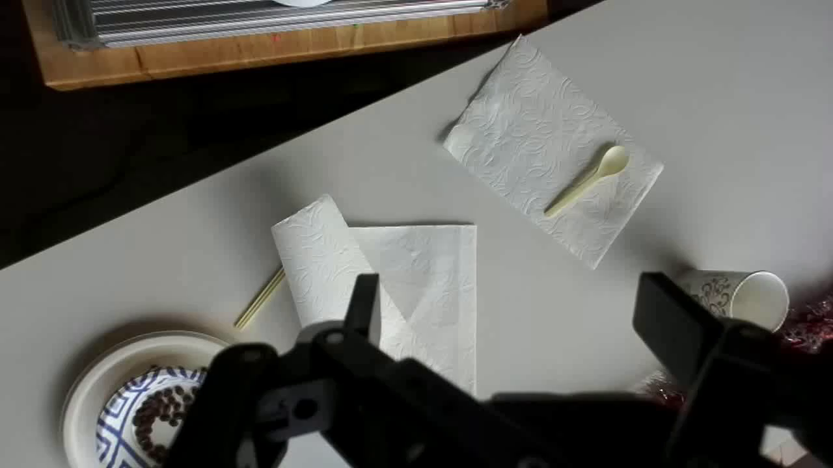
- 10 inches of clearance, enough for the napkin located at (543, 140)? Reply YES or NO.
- YES
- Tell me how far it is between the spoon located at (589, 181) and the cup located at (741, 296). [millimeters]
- ~251 millimeters
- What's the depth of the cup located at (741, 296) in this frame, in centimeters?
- ~63.4 centimeters
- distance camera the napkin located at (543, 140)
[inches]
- ~24.8 inches
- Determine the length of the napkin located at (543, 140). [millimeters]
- ~277 millimeters
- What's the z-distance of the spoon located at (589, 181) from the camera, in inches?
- ~25.4 inches
